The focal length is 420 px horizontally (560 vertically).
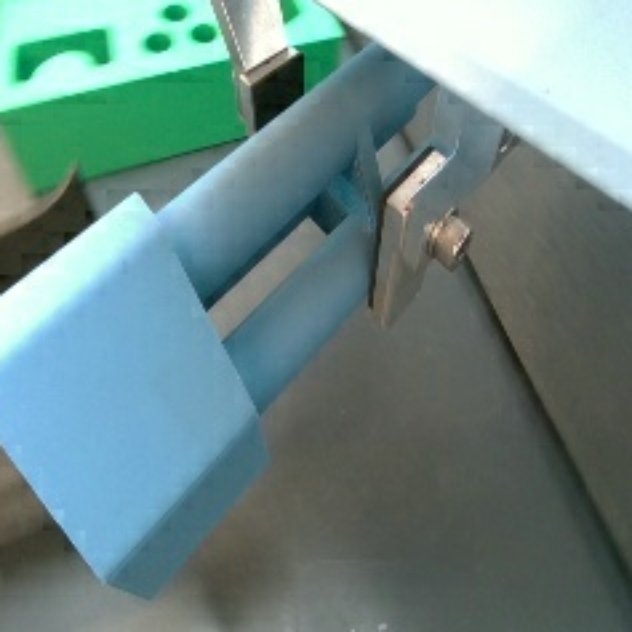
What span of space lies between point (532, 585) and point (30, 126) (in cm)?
33.7

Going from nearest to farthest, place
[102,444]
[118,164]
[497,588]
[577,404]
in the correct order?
[102,444] < [497,588] < [577,404] < [118,164]

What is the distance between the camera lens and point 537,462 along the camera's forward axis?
213mm

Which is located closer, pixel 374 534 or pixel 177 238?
pixel 177 238

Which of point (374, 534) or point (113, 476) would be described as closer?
point (113, 476)

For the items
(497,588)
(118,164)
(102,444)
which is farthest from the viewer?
(118,164)

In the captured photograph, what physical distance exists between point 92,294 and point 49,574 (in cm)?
16.0

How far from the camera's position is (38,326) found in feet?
0.232

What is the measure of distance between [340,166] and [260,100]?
0.033 metres

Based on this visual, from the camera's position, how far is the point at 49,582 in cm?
18.1

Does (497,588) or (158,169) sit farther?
(158,169)

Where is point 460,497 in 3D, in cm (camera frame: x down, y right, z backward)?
(6.7, 7.1, -20.4)

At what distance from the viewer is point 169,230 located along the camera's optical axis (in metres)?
0.092

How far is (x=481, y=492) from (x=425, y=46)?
183mm

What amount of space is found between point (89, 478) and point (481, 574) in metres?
0.176

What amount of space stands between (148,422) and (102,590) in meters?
0.139

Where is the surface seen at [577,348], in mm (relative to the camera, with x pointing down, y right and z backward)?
(12, 133, -211)

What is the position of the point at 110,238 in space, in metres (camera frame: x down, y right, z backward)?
(-0.011, -0.039, -0.078)

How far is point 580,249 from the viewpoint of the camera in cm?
21.7

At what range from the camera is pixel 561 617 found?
0.182 metres

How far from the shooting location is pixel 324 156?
10.9cm

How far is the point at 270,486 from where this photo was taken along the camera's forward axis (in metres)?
0.203

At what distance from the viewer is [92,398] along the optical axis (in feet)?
0.248
